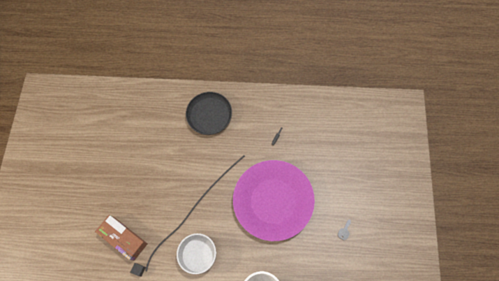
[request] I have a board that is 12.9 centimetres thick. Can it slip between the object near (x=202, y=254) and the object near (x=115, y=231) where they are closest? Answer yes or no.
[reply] no
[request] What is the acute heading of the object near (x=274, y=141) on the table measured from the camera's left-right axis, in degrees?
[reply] 62 degrees
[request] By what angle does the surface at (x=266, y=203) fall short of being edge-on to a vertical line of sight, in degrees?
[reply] 90 degrees
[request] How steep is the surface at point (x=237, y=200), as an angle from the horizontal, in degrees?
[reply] 30 degrees
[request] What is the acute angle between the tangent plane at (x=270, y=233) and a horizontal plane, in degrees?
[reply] 32 degrees
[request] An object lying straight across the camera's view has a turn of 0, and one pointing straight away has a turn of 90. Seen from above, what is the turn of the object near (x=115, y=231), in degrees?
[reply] 36 degrees
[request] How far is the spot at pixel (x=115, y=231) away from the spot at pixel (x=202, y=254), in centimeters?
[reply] 17.6 centimetres
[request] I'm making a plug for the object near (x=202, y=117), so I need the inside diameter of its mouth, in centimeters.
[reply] 10.0 centimetres
